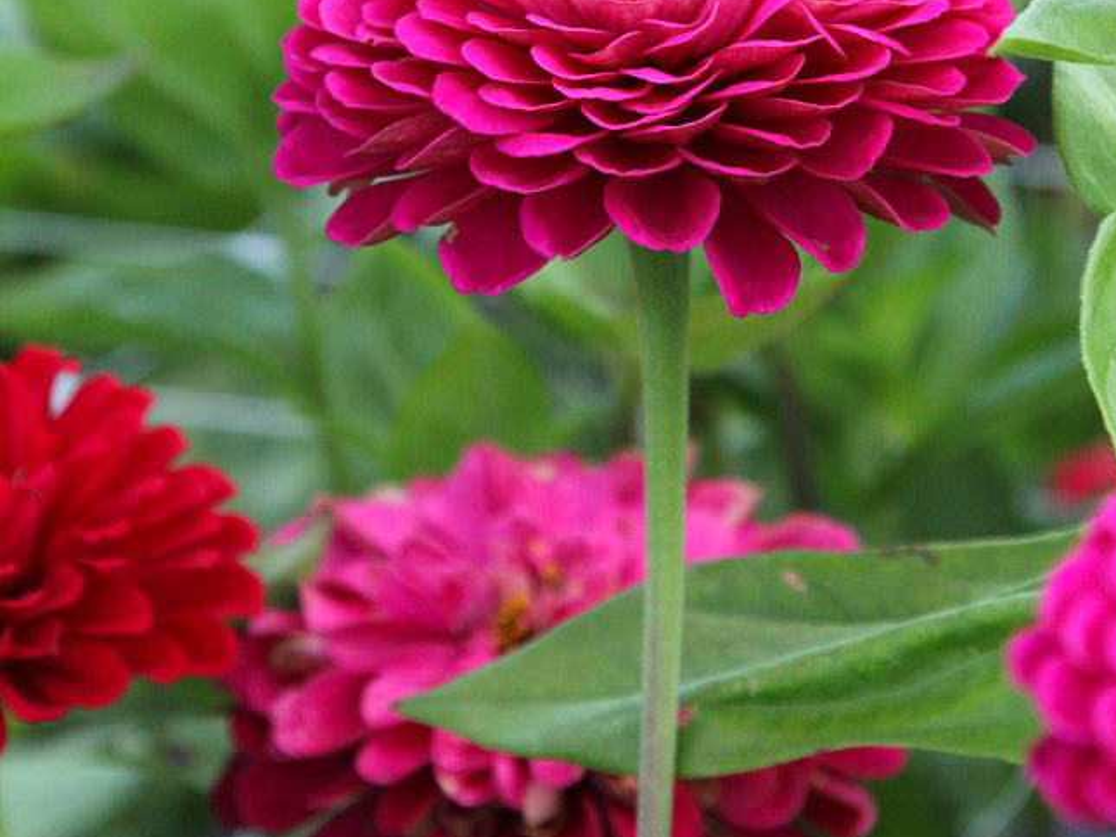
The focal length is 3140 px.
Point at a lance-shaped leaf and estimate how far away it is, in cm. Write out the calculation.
Position in the image: (781, 661)
Endpoints: (404, 715), (1032, 613)
Apparent size = sqrt((1032 - 404)**2 + (715 - 613)**2) = 636 px
Real size ~ 8.4 cm
Depth = focal length * real size / apparent size = 3140 * 8.4 / 636 = 41.5 cm
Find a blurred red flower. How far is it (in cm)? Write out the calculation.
Position in the image: (488, 801)
Endpoints: (248, 647), (871, 811)
Apparent size = sqrt((871 - 248)**2 + (811 - 647)**2) = 644 px
Real size ~ 9.4 cm
Depth = focal length * real size / apparent size = 3140 * 9.4 / 644 = 45.8 cm
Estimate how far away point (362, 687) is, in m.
0.454
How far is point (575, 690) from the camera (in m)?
0.419
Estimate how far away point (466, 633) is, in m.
0.463
